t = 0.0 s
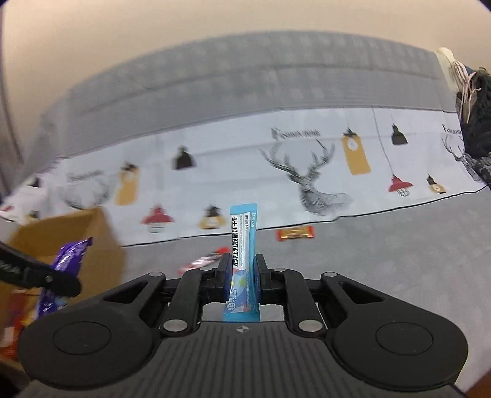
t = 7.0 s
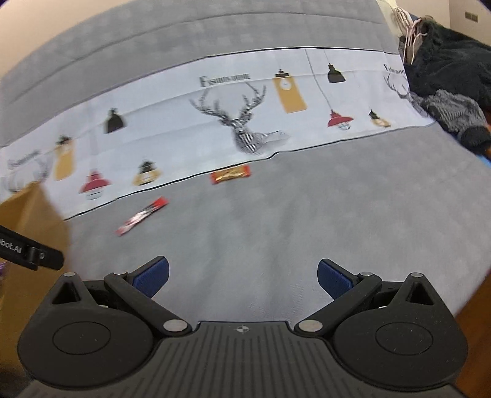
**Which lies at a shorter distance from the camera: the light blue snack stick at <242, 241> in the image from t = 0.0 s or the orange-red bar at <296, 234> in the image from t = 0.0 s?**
The light blue snack stick

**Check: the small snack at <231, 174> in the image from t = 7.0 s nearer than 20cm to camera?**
No

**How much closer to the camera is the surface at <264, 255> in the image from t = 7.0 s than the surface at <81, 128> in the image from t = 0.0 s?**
24.8cm

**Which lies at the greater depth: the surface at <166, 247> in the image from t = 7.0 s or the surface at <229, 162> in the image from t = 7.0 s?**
The surface at <229, 162> in the image from t = 7.0 s

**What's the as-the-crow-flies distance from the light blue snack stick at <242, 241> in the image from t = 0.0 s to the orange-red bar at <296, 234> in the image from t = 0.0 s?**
Roughly 31.2cm

